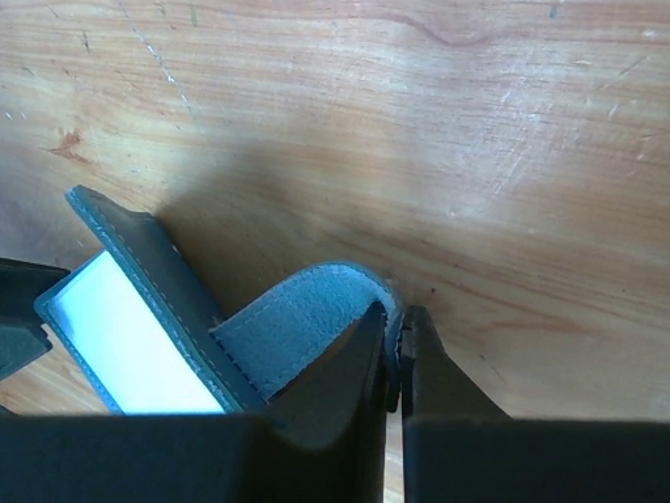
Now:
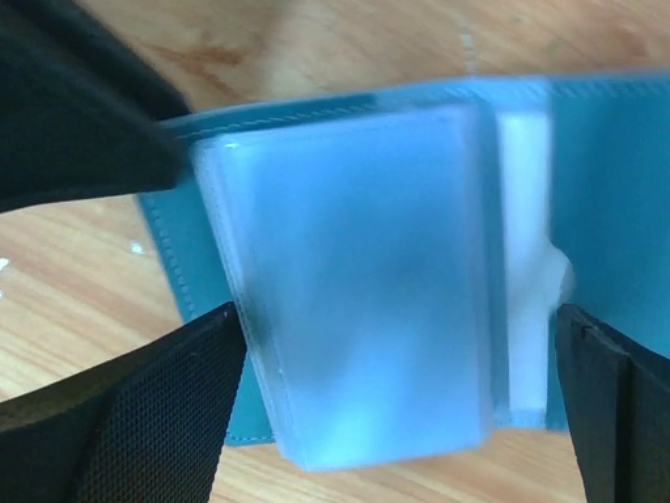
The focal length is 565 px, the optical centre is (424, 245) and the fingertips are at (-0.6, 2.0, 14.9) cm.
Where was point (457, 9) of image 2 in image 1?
[133, 29]
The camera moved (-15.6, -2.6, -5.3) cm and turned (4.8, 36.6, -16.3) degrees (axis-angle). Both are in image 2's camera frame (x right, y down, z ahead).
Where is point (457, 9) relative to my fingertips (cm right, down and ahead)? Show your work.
Match in image 1: (133, 29)
Lens distortion: small
Corrected for the turn = (133, 29) rotated by (-4.8, -36.6, 16.3) degrees = (-475, -277)
Parallax in x = -475 - 457 = -932 px
Pixels from centre = -475 - 424 = -899 px
Depth = (focal length × move right - pixels from centre × move ahead) / parallax = (565 × (-15.6) - (-899) × (-5.3)) / (-932) = (-8814 - 4764.7) / (-932) = -13578.7 / (-932) = 14.6 cm
Right of the camera = (x - centre x) × depth / focal length = (457 - 424) × 14.6 / 565 = 0.9 cm
Down from the camera = (y - centre y) × depth / focal length = (9 - 245) × 14.6 / 565 = -6.1 cm
From the fingertips = (right, down, depth) - fingertips = (0.9, -6.1, 14.6) - (-0.6, 2.0, 14.9) = (1.5, -8.1, -0.3) cm
Would closing now pinch that exact spot? no
